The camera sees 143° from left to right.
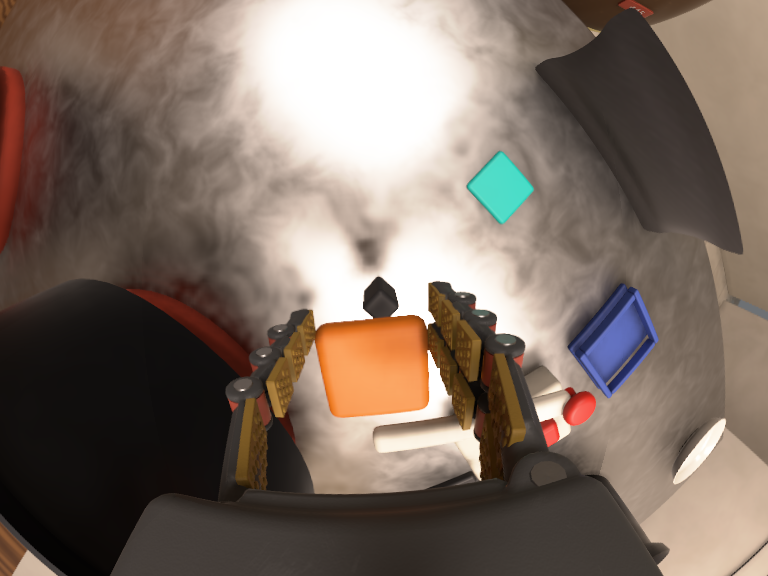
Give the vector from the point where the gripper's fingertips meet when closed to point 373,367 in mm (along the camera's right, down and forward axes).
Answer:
(0, 24, 17)

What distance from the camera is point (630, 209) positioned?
1.081 ft

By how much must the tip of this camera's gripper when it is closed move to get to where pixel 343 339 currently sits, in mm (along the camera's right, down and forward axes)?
(-17, 5, 11)

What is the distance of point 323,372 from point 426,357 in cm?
6.5

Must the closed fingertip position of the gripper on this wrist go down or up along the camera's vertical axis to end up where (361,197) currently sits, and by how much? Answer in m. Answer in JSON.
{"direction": "up", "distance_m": 0.120}

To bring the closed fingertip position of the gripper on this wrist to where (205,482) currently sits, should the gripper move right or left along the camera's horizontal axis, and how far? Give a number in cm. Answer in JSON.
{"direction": "left", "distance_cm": 11.6}

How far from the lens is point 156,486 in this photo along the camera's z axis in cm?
12.3

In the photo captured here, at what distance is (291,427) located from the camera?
0.393 metres

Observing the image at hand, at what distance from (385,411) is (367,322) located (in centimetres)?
6.4

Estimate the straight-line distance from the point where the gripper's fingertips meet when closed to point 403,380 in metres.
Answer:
0.044

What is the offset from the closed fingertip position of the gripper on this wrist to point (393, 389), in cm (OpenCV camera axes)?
(1.3, 4.0, 2.2)

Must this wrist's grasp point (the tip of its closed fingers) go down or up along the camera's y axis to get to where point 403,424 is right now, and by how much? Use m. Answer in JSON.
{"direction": "down", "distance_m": 0.039}

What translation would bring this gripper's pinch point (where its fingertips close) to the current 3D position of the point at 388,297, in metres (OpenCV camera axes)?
(0.011, -0.017, 0.083)

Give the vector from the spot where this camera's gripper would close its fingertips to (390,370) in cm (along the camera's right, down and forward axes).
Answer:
(1.1, 2.6, 1.8)

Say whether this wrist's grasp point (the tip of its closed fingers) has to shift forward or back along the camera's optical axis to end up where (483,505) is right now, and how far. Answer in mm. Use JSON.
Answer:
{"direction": "back", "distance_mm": 126}

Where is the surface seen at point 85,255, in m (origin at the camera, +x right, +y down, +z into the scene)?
(-0.450, -0.049, 0.308)

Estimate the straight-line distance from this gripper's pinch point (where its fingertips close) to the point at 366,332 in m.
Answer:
0.012

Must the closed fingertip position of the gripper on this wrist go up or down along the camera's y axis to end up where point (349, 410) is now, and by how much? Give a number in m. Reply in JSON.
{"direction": "down", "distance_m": 0.057}

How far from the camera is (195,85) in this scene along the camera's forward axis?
0.860 feet

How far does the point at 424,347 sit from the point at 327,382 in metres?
0.065
